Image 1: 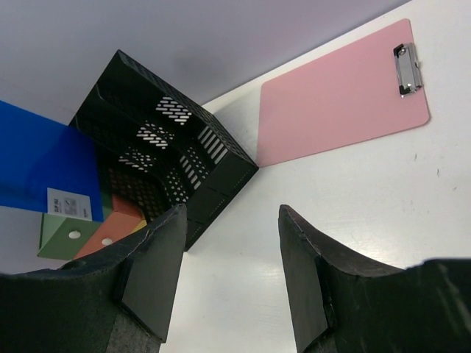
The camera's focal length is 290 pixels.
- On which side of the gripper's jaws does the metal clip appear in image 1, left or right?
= right
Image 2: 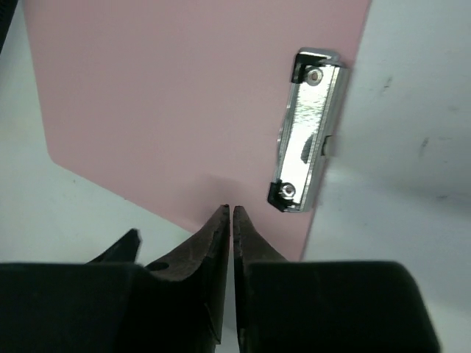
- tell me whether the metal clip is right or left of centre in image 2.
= right
